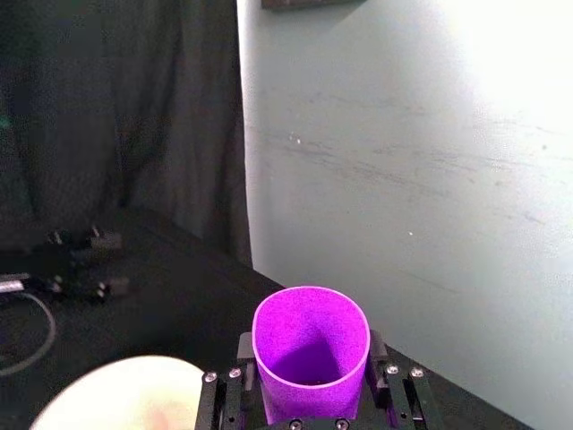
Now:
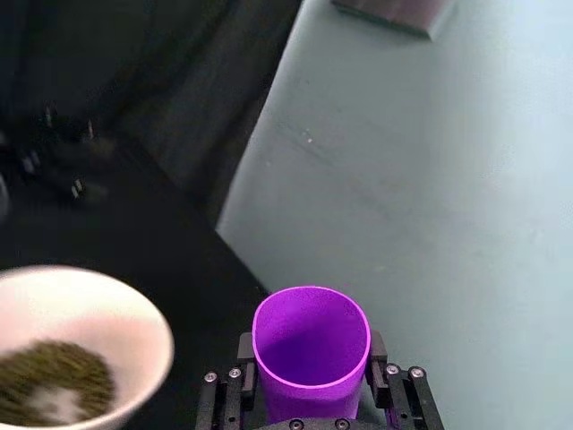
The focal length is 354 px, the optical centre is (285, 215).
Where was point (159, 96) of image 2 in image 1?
[152, 161]
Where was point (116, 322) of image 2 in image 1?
[171, 390]
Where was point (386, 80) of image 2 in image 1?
[342, 56]
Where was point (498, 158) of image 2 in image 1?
[476, 85]
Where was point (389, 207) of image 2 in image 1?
[394, 173]
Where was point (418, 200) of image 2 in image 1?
[418, 156]
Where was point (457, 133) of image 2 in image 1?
[427, 78]
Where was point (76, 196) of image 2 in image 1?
[103, 296]
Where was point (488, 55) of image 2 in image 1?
out of view
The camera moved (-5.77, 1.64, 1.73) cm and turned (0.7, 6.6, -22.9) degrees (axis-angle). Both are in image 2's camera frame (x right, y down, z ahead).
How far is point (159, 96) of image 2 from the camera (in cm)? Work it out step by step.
Match in image 1: (152, 161)
Lens distortion: small
With the camera's turn undone = (152, 161) rotated by (-0.7, -6.6, 22.9) degrees = (138, 105)
Shift in x = 138 - 159 = -21 px
Pixels from centre = 138 - 285 = -147 px
Depth = (focal length * move right - pixels from centre * move ahead) / shift = (354 * (-5.77) - (-147) * 1.73) / (-21) = (-2042.58 - (-254.31)) / (-21) = -1788.27 / (-21) = 85.2 cm
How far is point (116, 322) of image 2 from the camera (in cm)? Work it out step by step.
Match in image 1: (171, 390)
Lens distortion: small
With the camera's turn undone = (171, 390) rotated by (-0.7, -6.6, 22.9) degrees = (59, 335)
Shift in x = 59 - 116 = -57 px
Pixels from centre = 59 - 285 = -226 px
Depth = (focal length * move right - pixels from centre * move ahead) / shift = (354 * (-5.77) - (-226) * 1.73) / (-57) = (-2042.58 - (-390.98)) / (-57) = -1651.6 / (-57) = 29.0 cm
